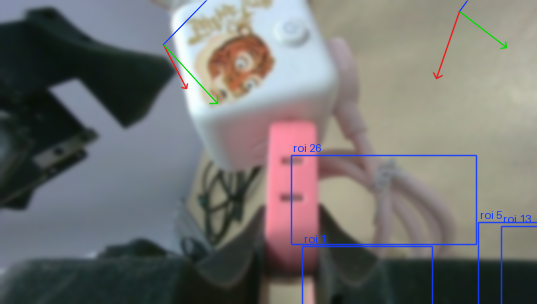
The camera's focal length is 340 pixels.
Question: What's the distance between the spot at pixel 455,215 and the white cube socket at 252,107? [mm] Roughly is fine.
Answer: roughly 172 millimetres

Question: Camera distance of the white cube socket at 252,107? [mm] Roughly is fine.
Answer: roughly 119 millimetres

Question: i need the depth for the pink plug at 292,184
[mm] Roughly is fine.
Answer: roughly 108 millimetres

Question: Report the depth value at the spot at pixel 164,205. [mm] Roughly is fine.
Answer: roughly 775 millimetres

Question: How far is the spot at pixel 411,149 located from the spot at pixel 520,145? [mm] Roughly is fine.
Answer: roughly 80 millimetres

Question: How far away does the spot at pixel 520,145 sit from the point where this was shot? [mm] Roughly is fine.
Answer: roughly 189 millimetres

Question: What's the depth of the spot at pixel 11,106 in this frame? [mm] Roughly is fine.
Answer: roughly 230 millimetres

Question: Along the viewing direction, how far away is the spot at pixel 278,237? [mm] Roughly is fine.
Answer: roughly 102 millimetres

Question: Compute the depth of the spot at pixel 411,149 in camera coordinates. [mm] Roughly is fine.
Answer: roughly 259 millimetres

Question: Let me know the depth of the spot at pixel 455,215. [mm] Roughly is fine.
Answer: roughly 214 millimetres

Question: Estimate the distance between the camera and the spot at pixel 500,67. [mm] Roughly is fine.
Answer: roughly 212 millimetres

